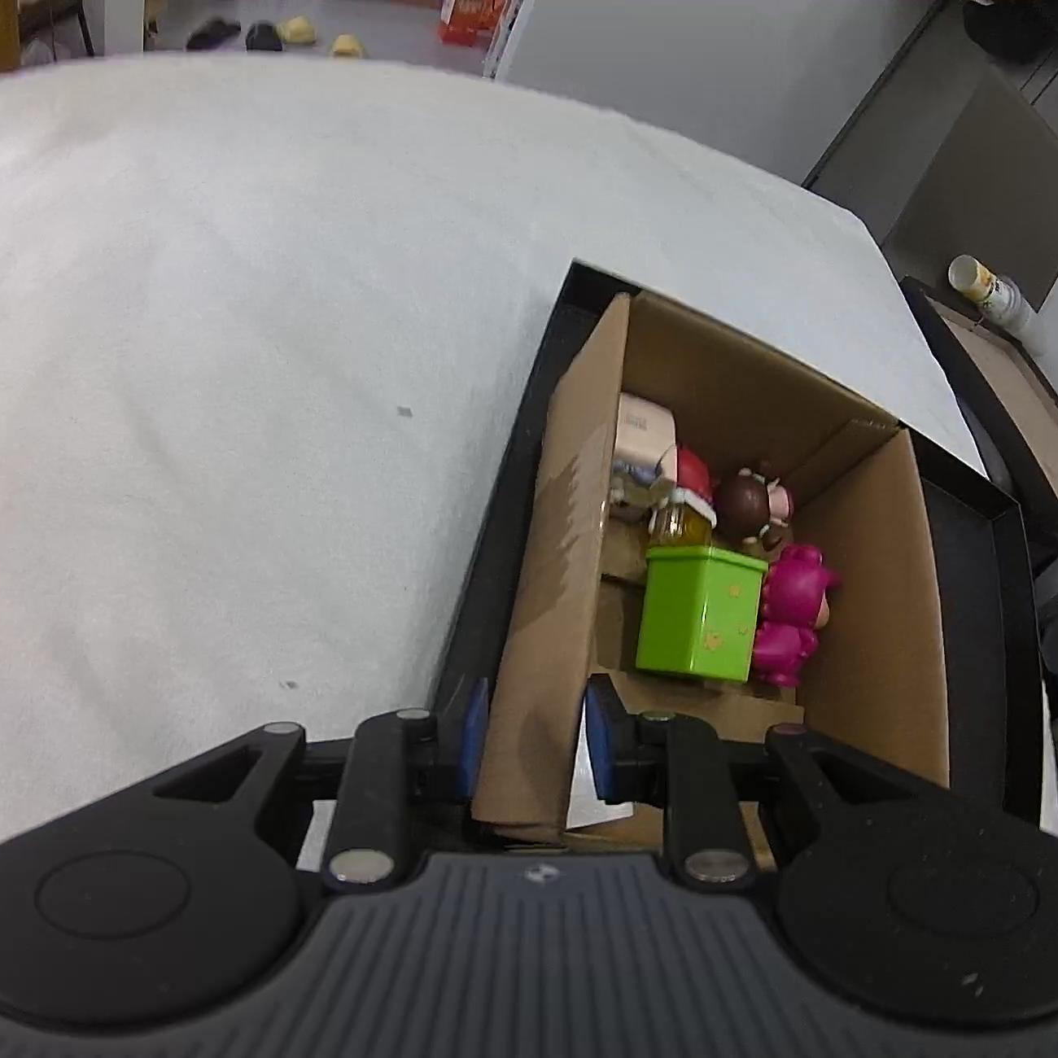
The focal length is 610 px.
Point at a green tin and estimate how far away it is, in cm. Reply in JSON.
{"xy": [698, 611], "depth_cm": 21.8}
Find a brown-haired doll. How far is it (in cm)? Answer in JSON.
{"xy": [747, 500], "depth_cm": 27.4}
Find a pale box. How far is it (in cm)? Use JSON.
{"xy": [641, 427], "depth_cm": 24.7}
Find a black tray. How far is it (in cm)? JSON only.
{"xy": [979, 586], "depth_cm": 36.8}
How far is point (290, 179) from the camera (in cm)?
33.6
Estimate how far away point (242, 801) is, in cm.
6.8
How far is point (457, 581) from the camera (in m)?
0.246
